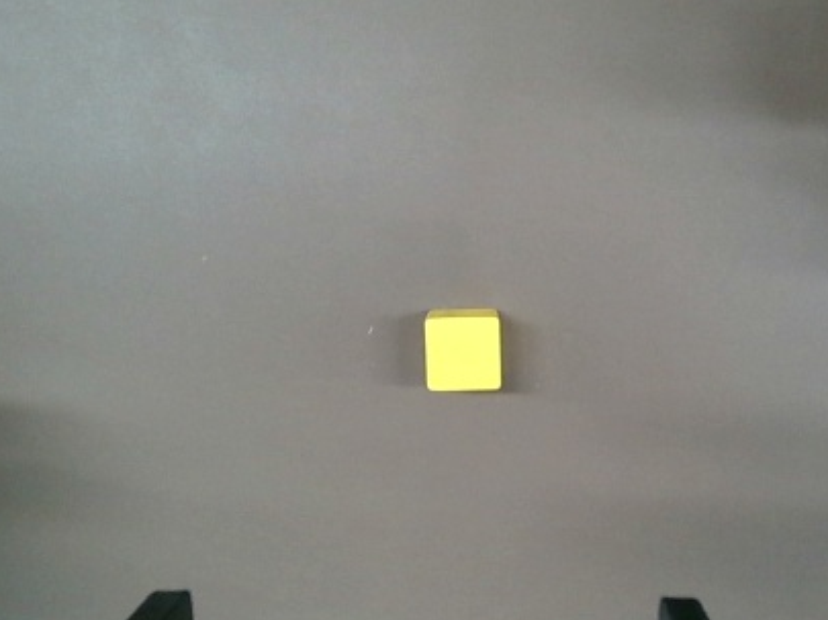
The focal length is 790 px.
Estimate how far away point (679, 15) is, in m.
0.540
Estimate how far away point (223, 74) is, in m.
0.551
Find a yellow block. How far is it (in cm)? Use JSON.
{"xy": [465, 344], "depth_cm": 52.8}
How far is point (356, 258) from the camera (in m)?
0.569
